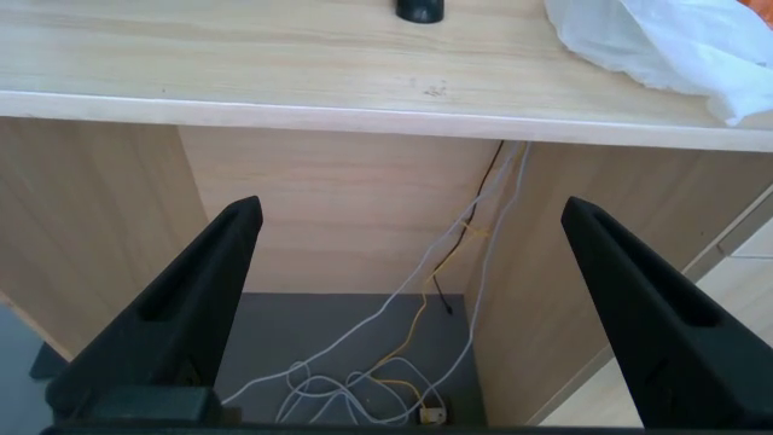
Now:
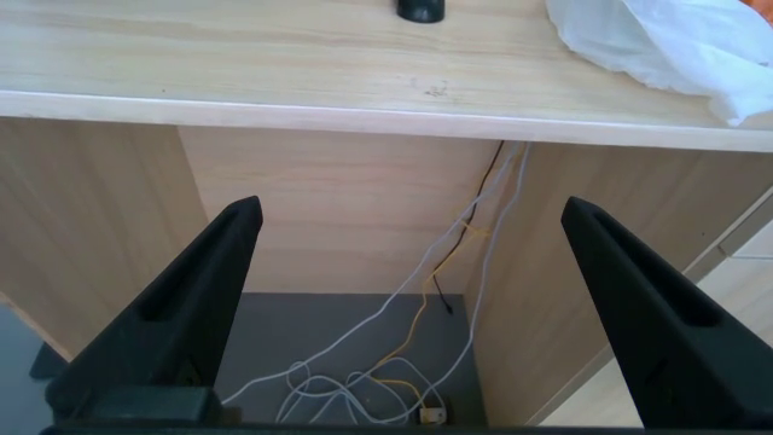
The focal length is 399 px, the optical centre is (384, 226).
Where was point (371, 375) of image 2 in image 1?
[371, 375]
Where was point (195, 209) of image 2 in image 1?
[195, 209]
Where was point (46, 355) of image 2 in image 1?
[46, 355]
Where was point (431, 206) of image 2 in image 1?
[431, 206]
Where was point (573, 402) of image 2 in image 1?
[572, 402]
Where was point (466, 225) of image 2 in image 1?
[466, 225]
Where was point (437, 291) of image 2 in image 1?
[437, 291]
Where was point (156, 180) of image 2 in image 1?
[156, 180]
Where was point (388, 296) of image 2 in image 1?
[388, 296]
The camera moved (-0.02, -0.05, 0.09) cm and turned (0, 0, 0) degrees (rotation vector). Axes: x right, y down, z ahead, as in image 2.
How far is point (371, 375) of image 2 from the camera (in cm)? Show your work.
Match in image 1: (371, 375)
Lens distortion: small
Corrected for the turn = (371, 375) rotated by (0, 0, 0) degrees = (371, 375)
Parallax in x = 371 − 371 = 0 px, too small to triangulate
Estimated depth ≈ 111.4 cm
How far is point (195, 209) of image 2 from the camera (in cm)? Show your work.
Match in image 1: (195, 209)
Lens distortion: small
Corrected for the turn = (195, 209) rotated by (0, 0, 0) degrees = (195, 209)
Parallax in x = 195 − 195 = 0 px, too small to triangulate
Estimated depth ≈ 93.3 cm
